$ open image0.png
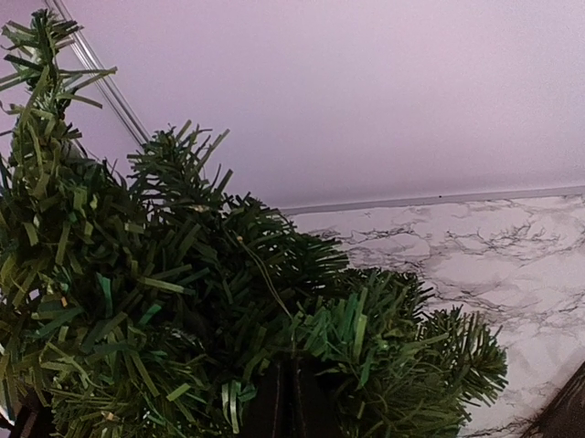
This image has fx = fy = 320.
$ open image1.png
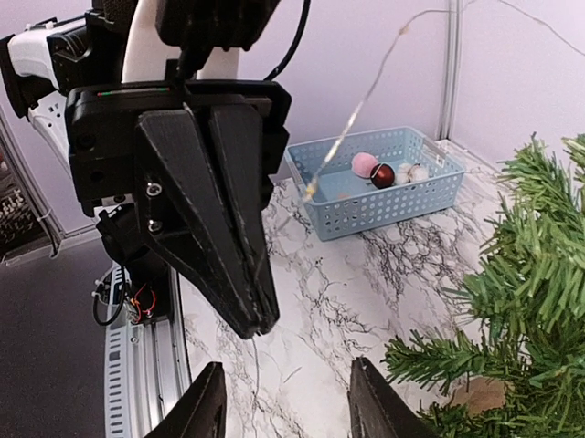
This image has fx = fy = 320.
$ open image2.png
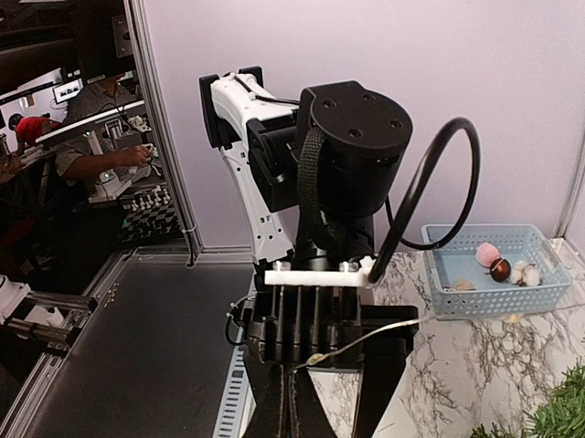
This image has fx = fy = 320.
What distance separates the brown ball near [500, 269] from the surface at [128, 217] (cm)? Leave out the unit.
108.7
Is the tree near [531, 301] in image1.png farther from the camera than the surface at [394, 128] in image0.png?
no
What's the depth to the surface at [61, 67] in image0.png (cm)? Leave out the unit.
56.9
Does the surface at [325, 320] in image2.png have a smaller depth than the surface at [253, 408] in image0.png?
no
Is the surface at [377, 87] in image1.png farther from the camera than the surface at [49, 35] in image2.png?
no
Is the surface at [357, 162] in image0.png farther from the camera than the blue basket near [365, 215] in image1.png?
yes
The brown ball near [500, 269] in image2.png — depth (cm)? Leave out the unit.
54.2
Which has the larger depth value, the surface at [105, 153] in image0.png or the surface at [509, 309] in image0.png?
surface at [105, 153] in image0.png
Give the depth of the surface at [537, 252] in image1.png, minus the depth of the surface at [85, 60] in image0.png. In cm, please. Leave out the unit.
-52.5
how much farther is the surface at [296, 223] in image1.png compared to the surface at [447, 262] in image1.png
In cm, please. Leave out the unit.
11.6
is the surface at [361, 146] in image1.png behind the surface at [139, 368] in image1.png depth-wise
yes
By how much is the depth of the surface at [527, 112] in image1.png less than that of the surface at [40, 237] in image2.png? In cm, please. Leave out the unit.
205.8
